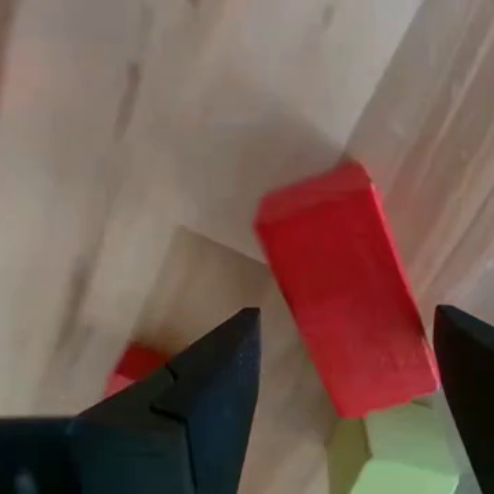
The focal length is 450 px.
Operator: Gripper tips nearest to the red block at [321, 228] or the yellow-green block at [389, 448]?
Robot: red block
